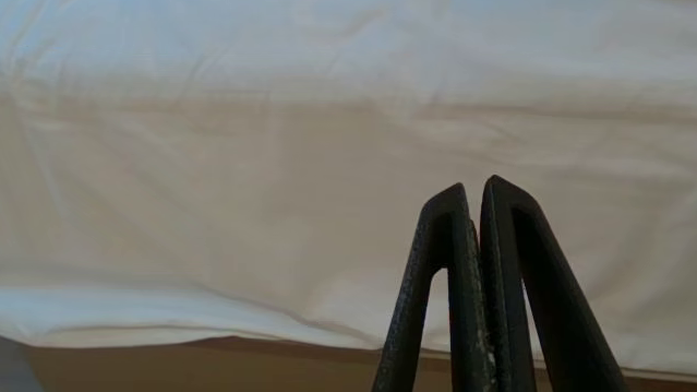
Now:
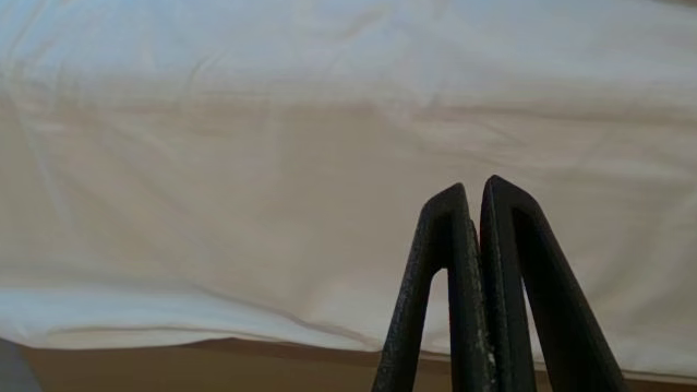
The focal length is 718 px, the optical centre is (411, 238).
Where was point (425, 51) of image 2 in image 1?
[425, 50]
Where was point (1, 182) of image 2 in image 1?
[2, 181]
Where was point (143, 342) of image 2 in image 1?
[144, 340]
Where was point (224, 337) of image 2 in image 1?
[224, 336]
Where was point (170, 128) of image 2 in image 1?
[171, 126]
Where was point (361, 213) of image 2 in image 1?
[361, 211]
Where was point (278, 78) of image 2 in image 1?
[278, 76]
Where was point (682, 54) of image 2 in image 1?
[681, 51]
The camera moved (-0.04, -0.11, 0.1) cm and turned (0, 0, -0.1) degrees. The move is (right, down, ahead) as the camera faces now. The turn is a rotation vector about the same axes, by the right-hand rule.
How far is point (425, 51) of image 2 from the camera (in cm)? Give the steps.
In image 1: (425, 50)
Lens distortion: small
Corrected for the turn = (425, 50) rotated by (0, 0, 0.1) degrees = (425, 50)
Shift in y = 50 - 51 = -1 px, too small to triangulate
Depth ~ 49.5 cm
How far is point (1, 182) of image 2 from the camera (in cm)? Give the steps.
In image 1: (2, 181)
Lens distortion: small
Corrected for the turn = (2, 181) rotated by (0, 0, 0.1) degrees = (2, 180)
Shift in y = 180 - 182 = -2 px, too small to triangulate
Depth ~ 60.3 cm
